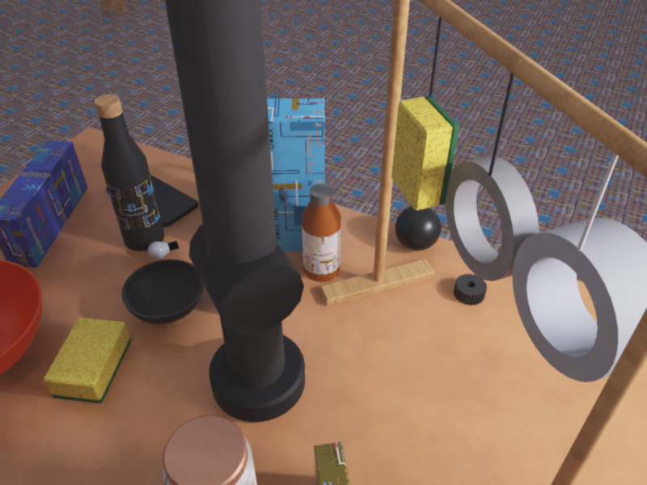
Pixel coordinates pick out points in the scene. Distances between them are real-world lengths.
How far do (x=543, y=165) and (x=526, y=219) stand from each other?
82.35 inches

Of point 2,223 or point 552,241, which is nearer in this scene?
point 552,241

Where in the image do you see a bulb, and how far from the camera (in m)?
[161,249], 0.855 m

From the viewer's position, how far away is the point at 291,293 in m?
0.568

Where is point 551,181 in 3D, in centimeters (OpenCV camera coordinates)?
(89.0, -23.9, 234.1)

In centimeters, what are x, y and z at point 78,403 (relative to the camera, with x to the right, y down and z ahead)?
(-28.2, 18.6, 69.1)

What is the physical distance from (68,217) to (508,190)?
2.332 ft

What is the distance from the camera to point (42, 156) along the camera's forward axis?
905mm

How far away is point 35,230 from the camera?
0.846m

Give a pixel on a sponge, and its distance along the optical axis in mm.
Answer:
(424, 151), 528 mm

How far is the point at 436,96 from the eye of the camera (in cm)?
284.2

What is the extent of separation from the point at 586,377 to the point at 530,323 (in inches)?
2.58

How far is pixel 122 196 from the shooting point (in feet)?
2.668

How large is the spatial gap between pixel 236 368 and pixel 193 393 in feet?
0.291

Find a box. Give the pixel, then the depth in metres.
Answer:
[40, 203], 0.855 metres

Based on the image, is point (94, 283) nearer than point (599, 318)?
No

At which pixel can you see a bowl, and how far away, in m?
(162,291), 0.817 m

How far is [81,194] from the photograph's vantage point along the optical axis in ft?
3.197

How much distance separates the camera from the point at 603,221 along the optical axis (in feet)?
1.438

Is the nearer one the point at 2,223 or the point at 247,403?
the point at 247,403

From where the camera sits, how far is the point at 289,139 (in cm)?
75.1
